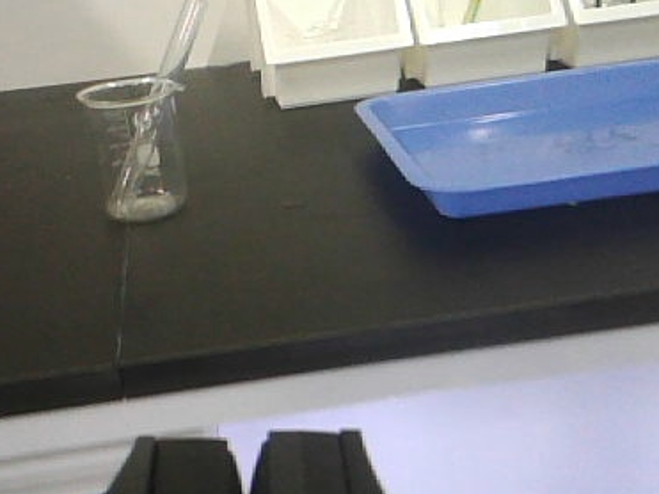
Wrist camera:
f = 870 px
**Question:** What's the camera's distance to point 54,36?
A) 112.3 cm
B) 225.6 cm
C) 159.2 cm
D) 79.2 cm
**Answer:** A

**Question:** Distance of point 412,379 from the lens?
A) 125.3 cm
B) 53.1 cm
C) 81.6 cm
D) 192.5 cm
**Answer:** B

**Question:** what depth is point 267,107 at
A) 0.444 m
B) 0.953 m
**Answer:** B

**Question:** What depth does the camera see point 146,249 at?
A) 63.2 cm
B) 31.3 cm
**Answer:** A

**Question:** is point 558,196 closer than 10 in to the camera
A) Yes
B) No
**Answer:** B

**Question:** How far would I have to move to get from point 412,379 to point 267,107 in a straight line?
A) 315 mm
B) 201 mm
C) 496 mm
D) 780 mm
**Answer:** C

